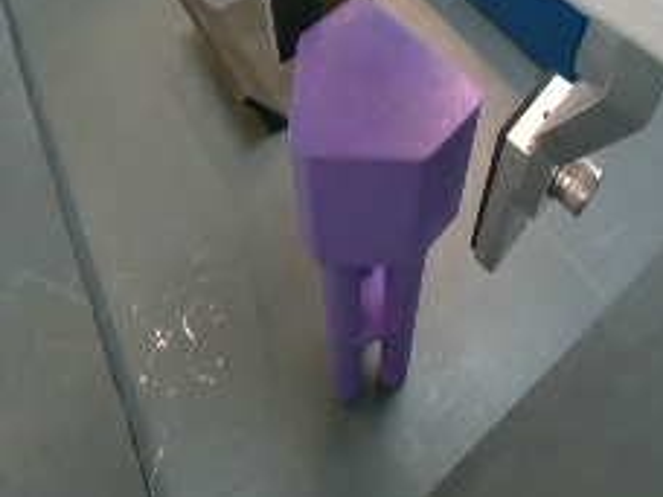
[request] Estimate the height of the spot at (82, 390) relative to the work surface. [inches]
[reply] 0.9 inches
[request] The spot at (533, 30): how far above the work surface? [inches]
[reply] 0.7 inches
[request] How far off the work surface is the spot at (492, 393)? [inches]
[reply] 0.0 inches
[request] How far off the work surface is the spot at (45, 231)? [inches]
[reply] 0.8 inches
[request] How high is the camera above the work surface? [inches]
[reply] 9.4 inches
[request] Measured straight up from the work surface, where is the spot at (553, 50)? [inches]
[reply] 0.7 inches
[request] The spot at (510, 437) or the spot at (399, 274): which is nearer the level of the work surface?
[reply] the spot at (510, 437)
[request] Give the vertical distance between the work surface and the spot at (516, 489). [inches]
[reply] 1.4 inches
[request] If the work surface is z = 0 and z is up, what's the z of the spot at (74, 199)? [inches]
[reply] 0.0 inches
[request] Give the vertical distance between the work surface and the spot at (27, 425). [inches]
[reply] 1.6 inches
